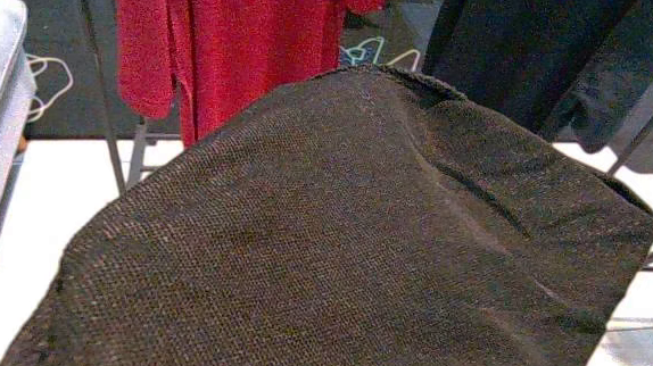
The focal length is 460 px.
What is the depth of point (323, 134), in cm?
8.4
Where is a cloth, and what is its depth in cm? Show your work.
Position in the image: (630, 57)
Edges: (596, 52), (646, 89)
Size in pixels = sqrt((646 - 596)^2 + (89 - 52)^2) = 62 px
Physical size ≈ 7.3 cm
Distance = focal length * physical size / size in pixels = 460 * 7.3 / 62 = 54.2 cm
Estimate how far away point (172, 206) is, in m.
0.066
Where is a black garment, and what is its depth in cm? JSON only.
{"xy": [338, 305], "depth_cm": 7.2}
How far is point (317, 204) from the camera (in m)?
0.078
